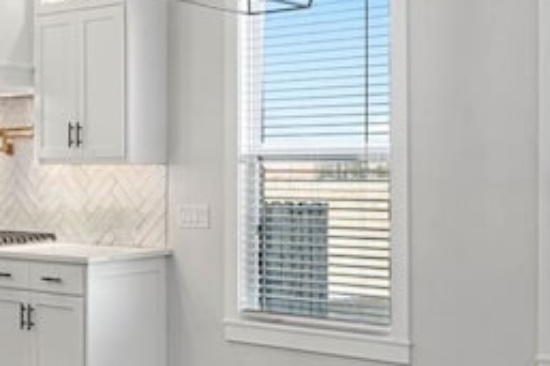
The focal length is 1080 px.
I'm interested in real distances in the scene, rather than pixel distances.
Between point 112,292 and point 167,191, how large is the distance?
26.4 inches

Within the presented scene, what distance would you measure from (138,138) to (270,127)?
0.68 meters

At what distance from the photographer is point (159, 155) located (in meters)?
5.56

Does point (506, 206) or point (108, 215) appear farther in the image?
point (108, 215)

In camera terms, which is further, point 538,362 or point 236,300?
point 236,300

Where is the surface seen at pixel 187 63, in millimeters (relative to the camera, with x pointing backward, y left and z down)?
(-5554, 455, -619)

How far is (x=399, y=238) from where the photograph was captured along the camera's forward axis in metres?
4.86

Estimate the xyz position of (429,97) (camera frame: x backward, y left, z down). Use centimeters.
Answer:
(-480, -67, -37)

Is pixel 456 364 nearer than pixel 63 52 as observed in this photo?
Yes

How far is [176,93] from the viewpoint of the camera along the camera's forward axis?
18.4 feet

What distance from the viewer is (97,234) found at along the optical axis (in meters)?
5.96

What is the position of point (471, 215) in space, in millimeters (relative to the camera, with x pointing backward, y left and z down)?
(-4678, -834, 138)

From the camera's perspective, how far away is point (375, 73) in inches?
197

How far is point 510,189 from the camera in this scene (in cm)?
457

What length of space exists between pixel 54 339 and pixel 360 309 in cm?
151

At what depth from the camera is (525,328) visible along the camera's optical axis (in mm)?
4532

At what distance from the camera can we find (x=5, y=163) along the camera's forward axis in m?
6.44

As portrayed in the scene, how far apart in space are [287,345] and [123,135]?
1.33 metres

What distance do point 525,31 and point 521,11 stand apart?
0.27 ft

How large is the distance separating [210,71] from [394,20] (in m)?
1.06

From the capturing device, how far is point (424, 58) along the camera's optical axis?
15.8 feet
